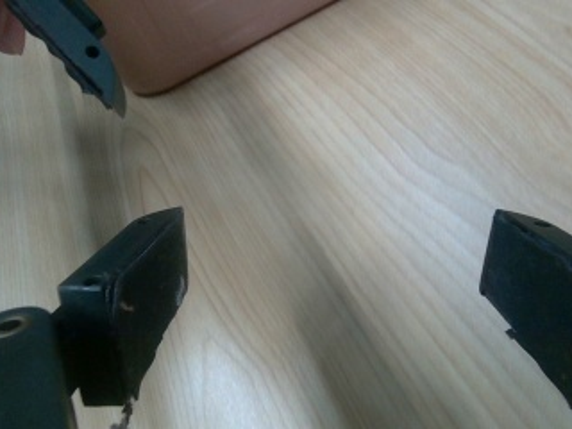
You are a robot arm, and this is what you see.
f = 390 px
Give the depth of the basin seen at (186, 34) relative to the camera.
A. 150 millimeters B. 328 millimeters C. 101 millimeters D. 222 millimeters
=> D.
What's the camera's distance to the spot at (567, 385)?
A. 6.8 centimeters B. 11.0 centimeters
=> A.
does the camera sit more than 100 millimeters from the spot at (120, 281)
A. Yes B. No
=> B.
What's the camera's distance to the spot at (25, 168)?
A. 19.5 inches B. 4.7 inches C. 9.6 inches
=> C.
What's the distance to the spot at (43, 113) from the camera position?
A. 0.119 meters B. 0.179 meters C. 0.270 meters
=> C.
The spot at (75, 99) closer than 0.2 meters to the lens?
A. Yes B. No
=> B.
